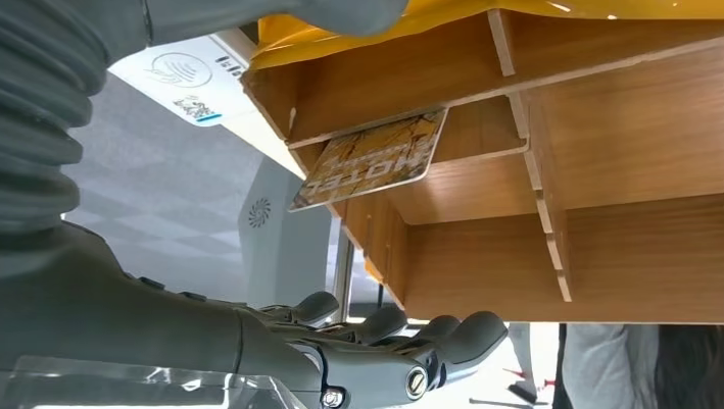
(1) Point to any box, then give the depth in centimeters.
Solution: (655, 232), 21.6 cm
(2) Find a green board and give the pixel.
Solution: I can't spot any green board.
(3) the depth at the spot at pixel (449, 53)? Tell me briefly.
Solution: The depth is 16.7 cm.
